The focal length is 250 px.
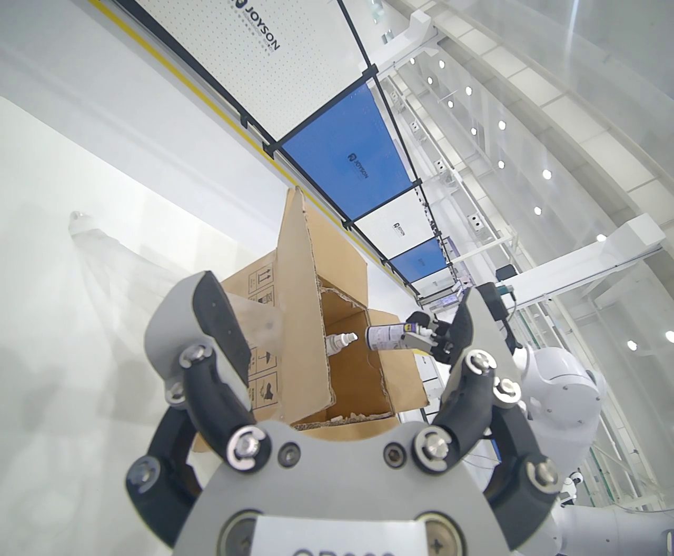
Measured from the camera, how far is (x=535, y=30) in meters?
4.23

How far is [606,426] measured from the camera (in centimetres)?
492.7

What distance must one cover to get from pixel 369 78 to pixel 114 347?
2.47 m

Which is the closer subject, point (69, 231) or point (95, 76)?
point (69, 231)

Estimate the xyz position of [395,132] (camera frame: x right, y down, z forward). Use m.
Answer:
(0.548, -1.543, 2.629)

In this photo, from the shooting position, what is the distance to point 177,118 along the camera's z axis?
4.705ft

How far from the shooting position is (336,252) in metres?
0.52

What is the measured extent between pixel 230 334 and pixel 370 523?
80 mm

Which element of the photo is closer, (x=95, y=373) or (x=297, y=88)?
(x=95, y=373)

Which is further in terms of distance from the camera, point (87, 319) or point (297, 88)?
point (297, 88)

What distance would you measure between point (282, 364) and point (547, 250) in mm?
7184

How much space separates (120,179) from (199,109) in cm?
176.2

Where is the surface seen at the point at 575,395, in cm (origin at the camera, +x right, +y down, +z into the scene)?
(31.3, 15.9, 31.9)

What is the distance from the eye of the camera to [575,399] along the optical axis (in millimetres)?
319

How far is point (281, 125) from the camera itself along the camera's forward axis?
215.7 centimetres

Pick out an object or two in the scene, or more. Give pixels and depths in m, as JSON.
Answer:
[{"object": "small white bottle", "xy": [340, 340], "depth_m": 0.502}]

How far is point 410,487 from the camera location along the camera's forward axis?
0.05 m

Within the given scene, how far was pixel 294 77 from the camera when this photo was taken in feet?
6.13
